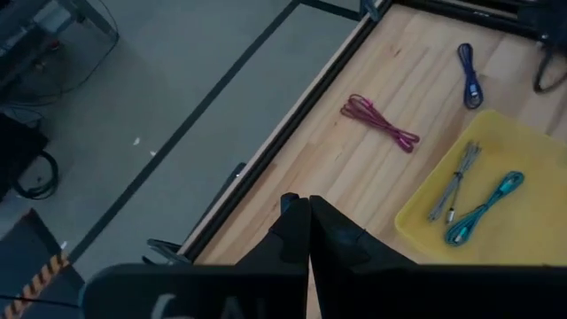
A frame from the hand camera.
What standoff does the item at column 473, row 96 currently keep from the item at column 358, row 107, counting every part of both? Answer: ~11.2 cm
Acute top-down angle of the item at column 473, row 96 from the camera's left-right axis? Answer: ~82 degrees
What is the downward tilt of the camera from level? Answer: ~63 degrees
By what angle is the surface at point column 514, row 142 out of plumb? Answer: ~80 degrees
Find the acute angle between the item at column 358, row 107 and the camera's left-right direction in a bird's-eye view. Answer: ~43 degrees
